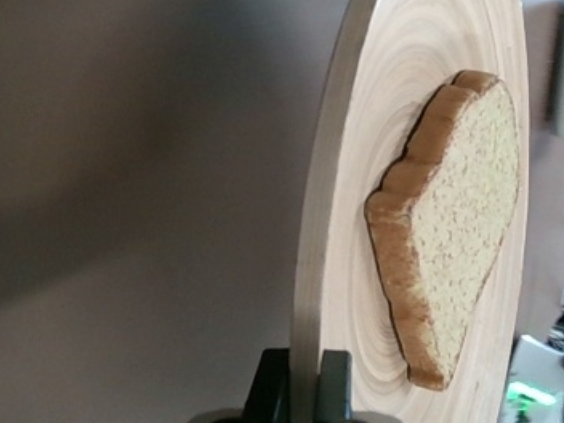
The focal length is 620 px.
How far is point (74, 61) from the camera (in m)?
0.231
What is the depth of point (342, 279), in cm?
19.8
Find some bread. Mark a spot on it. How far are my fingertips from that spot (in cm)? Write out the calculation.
Where the fingertips would meet: pixel (304, 409), depth ~ 16.4 cm
Bread: pixel (439, 212), depth ~ 24.9 cm
Ahead = object depth - fingertip depth = 24.9 - 16.4 = 8.5 cm
Right of the fingertips ~ 4.9 cm
Down from the fingertips ~ -4.7 cm
Total distance = sqrt(ahead**2 + right**2 + down**2) = sqrt(8.5**2 + 4.9**2 + (-4.7)**2) = 10.9 cm
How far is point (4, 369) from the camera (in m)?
0.227
